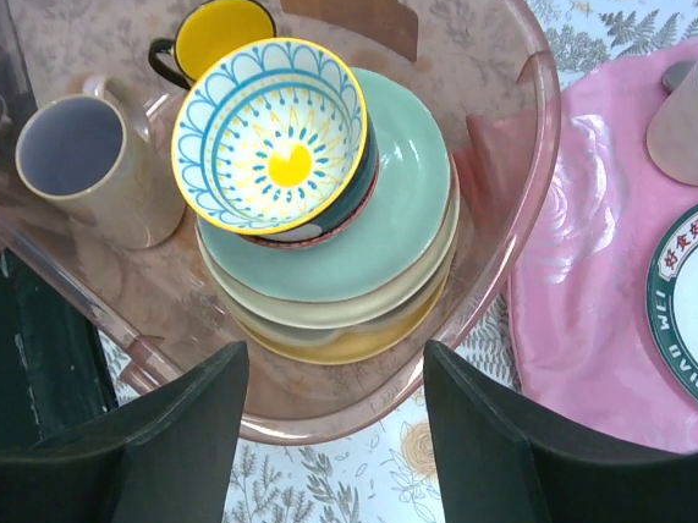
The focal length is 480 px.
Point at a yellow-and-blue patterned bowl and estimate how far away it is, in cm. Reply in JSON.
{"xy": [271, 127], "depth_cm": 32.6}
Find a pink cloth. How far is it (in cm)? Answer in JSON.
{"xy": [589, 362], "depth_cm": 36.5}
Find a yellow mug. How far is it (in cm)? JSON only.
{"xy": [231, 22], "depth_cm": 41.1}
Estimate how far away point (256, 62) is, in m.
0.30
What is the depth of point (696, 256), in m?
0.39
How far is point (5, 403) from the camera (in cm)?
43.3
